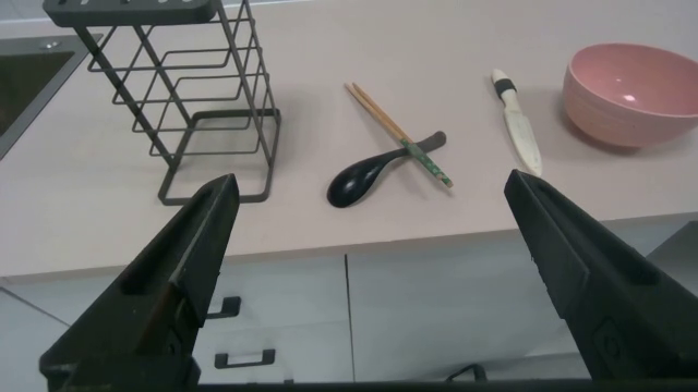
I need to know: is the spot at pixel [521, 328] nearer the camera than the spot at pixel [563, 212] is? Return a boolean.

false

Distance of the spot at pixel [503, 342] relative to the spot at pixel [180, 59]? (Unit: mm) A rough figure will do. Tell me briefly.

It comes to 829 mm.

What is the depth value of the spot at pixel [288, 247]? (Unit: mm) A rough figure will do. Tell me briefly.

338 mm, roughly.

How far apart are the spot at pixel [369, 285] and the spot at pixel [247, 308] in real space, point to point? (Unit: mm) A rough figure will do. Tell me briefly.

It's about 168 mm.

